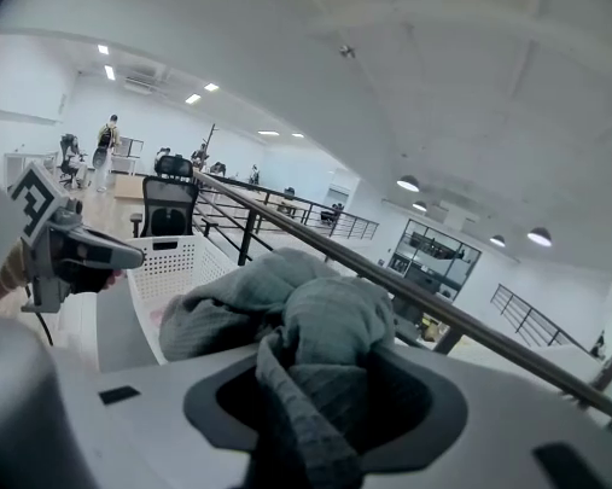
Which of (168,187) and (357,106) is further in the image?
(357,106)

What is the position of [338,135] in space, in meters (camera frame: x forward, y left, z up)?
(3.427, -0.631, 2.261)

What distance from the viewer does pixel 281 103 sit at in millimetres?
2414

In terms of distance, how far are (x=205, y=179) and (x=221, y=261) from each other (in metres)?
1.778

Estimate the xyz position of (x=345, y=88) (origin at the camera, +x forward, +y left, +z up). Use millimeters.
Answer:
(2623, -630, 2773)

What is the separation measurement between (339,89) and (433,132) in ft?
6.817

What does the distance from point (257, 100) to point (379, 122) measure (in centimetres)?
274.9

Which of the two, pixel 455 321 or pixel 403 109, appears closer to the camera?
pixel 455 321

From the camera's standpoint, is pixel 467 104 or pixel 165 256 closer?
pixel 165 256

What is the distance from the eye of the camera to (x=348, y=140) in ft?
11.942

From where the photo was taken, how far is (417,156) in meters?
3.996

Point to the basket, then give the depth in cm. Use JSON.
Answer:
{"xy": [187, 265], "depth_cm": 56.3}

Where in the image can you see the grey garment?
[291,301]

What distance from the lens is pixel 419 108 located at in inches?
98.67

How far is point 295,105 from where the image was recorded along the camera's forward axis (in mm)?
2537

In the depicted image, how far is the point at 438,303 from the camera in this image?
1.922 ft

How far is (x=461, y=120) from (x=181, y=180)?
4.209 meters

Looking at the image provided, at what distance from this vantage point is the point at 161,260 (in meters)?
0.485

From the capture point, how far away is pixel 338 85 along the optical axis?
99.60 inches
